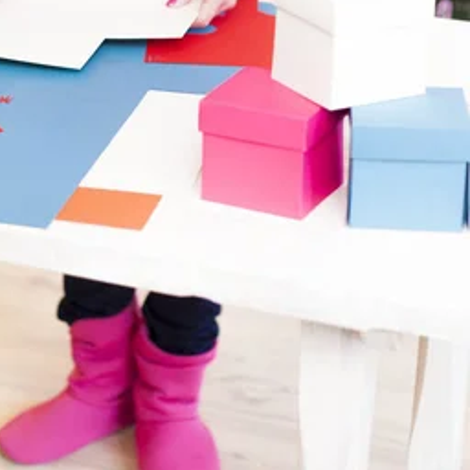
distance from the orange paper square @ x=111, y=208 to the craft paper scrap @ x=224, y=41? 0.58 meters
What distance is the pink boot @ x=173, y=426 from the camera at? 3.87 meters
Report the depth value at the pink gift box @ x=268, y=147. 2.66 meters
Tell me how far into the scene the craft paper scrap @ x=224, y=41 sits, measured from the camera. 3.19 meters
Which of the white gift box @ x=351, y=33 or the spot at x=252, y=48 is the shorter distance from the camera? The white gift box @ x=351, y=33
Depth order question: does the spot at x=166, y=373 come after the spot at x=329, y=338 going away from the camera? Yes
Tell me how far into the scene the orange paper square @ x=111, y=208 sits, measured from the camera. 2.68 meters
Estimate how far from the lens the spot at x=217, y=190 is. 2.70 meters
